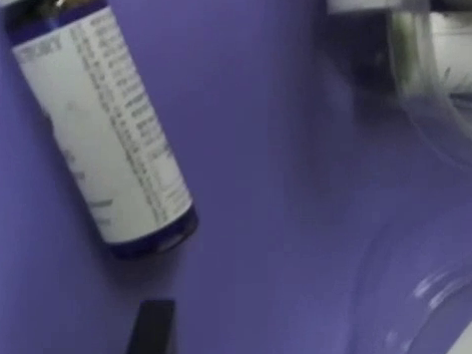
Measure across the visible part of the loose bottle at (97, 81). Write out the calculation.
True size ≈ 2.3 cm
Edge pixels: (40, 108), (136, 64)
Size in pixels = sqrt((136 - 40)^2 + (108 - 64)^2) = 106 px
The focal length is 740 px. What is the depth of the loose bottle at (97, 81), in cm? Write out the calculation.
Distance = focal length * true size / size in pixels = 740 * 2.3 / 106 = 16.1 cm
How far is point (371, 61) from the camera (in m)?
0.227
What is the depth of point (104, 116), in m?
0.163
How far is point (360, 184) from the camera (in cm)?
23.2
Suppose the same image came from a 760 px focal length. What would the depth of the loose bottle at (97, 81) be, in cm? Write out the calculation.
Distance = focal length * true size / size in pixels = 760 * 2.3 / 106 = 16.5 cm
